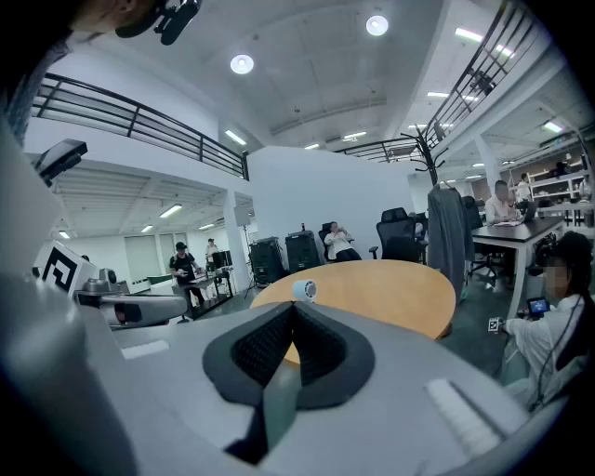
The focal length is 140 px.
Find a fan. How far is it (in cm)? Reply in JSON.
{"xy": [304, 290], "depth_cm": 32.6}
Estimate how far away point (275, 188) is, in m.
2.918
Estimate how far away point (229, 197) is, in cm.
255.0
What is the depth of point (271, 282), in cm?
244.7
